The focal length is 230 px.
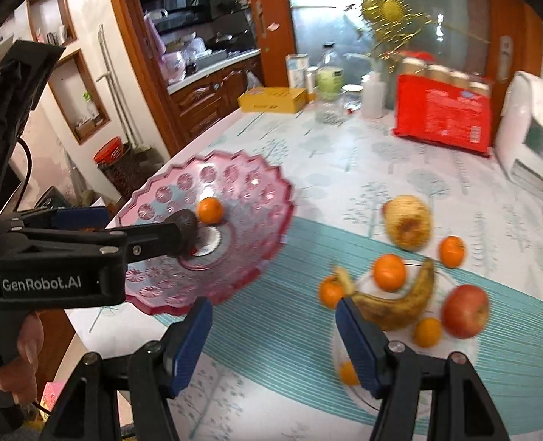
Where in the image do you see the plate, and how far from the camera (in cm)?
(250, 206), 34.0 cm

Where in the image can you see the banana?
[398, 305]

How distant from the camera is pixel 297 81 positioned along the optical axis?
63.6cm

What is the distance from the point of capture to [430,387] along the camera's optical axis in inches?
2.14

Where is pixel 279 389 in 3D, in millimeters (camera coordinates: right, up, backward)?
(8, -175, -194)

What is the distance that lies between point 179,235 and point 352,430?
24.6 cm

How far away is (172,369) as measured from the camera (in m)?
0.063

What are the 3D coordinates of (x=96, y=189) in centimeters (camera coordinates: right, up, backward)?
(-120.3, 24.5, -125.3)

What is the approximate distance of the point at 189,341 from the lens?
80 mm

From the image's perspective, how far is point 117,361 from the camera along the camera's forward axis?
0.203 feet

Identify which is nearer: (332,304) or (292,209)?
(332,304)

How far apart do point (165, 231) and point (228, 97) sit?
1.784 metres

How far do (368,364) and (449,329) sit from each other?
0.697ft

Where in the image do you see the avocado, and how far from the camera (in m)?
[188,227], 0.311 m

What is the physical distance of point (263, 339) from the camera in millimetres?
234

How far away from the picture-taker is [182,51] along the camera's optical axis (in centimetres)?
117.4

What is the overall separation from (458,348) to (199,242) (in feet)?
1.271

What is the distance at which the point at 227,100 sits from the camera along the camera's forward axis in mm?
1597

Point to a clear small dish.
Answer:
(442, 347)

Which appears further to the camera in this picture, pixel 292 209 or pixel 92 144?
pixel 92 144

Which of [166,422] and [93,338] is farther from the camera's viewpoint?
[93,338]
